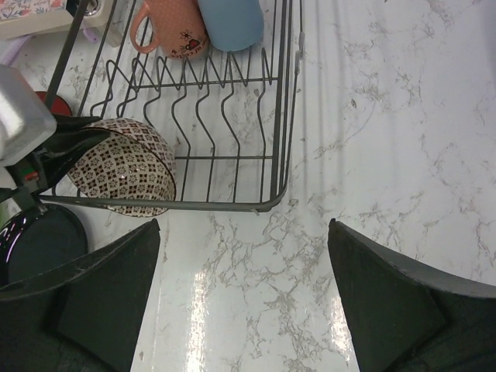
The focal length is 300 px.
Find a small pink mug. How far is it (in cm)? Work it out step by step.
Position in the image: (180, 32)
Endpoints: (130, 29), (205, 29)
Apparent span = 205 − 130 = 75 px
True span ≈ 9.7 cm
Depth = focal length × true span ÷ apparent span = 300 × 9.7 ÷ 75 = 38.8 cm
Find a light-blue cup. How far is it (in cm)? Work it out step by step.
Position in the image: (233, 21)
Endpoints: (205, 25), (263, 25)
Apparent span = 263 − 205 = 58 px
True span ≈ 8.0 cm
Depth = focal length × true span ÷ apparent span = 300 × 8.0 ÷ 58 = 41.4 cm
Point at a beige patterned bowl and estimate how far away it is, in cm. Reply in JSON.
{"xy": [132, 166], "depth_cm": 33.5}
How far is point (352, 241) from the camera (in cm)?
11.6
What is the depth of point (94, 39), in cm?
44.2
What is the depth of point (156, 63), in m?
0.446
